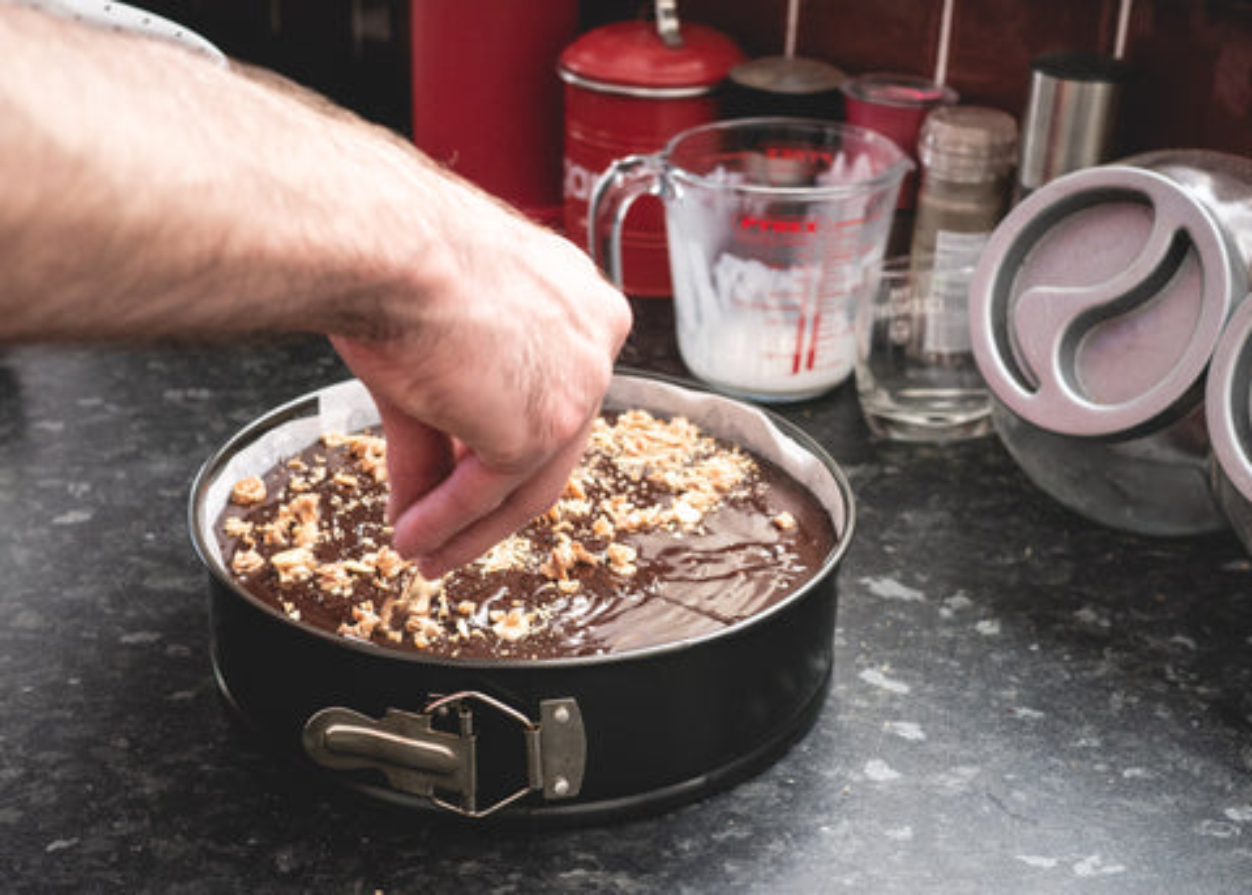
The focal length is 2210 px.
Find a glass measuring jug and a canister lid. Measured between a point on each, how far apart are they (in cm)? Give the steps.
Glass measuring jug: at (762, 243), depth ≈ 100.9 cm
Canister lid: at (1104, 303), depth ≈ 89.1 cm
Gap across the image ≈ 13.5 cm
Depth gap = 100.9 - 89.1 = 11.8 cm
Distance = sqrt(gap across the image^2 + depth gap^2) = sqrt(13.5^2 + 11.8^2) = 17.9 cm
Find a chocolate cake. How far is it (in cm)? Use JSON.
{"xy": [546, 577], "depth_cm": 82.2}
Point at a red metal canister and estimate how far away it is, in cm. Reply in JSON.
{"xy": [635, 121], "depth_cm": 110.5}
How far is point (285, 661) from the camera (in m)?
0.760
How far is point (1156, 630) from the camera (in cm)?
88.3
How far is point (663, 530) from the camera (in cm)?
85.6
